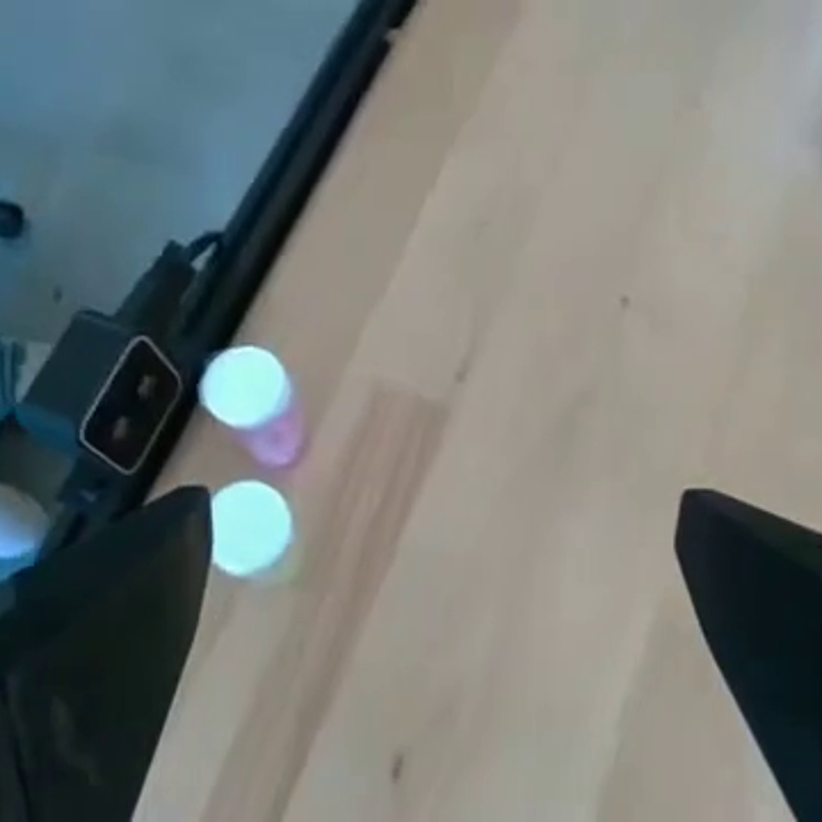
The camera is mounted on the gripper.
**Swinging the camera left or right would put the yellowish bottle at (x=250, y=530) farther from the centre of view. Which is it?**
Right.

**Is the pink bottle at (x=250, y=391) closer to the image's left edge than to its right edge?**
Yes.

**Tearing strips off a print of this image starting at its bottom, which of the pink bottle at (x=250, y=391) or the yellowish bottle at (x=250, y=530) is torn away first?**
The yellowish bottle.

